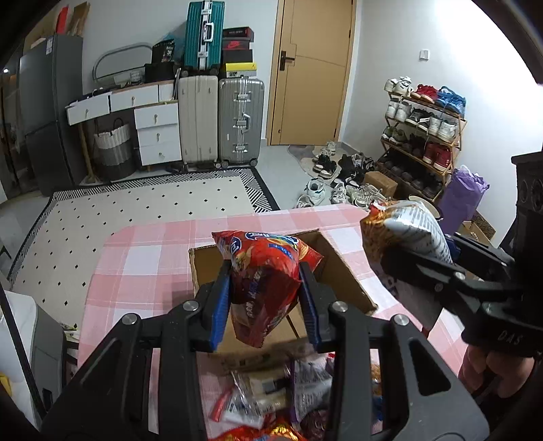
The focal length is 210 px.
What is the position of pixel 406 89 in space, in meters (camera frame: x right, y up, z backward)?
(1.418, 1.256, -1.475)

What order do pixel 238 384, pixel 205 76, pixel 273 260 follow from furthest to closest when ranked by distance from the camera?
1. pixel 205 76
2. pixel 238 384
3. pixel 273 260

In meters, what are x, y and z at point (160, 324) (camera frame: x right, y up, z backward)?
(-0.041, -0.043, -0.065)

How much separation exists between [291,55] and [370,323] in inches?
116.83

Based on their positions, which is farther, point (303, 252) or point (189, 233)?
point (189, 233)

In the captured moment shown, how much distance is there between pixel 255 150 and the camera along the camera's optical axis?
2182 millimetres

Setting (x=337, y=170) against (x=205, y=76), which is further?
(x=337, y=170)

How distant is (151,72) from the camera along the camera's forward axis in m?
1.425

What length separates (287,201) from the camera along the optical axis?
1.795 meters

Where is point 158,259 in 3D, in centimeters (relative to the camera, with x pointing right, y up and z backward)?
(-27.0, -11.7, -46.6)

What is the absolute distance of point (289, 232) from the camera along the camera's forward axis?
59.8cm

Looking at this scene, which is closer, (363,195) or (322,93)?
(363,195)

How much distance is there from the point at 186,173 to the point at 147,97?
90.4cm

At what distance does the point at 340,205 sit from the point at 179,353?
75.9 cm

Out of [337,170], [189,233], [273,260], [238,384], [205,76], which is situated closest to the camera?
[273,260]

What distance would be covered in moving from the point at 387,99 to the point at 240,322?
115.33 inches

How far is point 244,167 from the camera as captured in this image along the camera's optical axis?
223.1 centimetres

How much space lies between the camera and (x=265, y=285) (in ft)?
0.317

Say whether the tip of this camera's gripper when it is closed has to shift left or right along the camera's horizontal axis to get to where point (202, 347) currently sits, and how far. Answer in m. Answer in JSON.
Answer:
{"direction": "left", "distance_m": 0.023}

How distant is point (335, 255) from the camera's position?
0.366 m

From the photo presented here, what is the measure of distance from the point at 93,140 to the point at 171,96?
43.09 inches

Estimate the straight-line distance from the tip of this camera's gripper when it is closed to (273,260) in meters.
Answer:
0.035

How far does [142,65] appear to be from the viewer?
1388mm

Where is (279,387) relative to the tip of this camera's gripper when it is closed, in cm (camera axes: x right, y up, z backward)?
(2.0, -23.8, -11.1)

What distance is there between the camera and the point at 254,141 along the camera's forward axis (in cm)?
212.5

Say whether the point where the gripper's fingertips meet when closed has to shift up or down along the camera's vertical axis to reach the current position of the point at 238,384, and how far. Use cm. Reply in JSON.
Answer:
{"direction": "down", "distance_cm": 22.0}

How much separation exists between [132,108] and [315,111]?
240.1cm
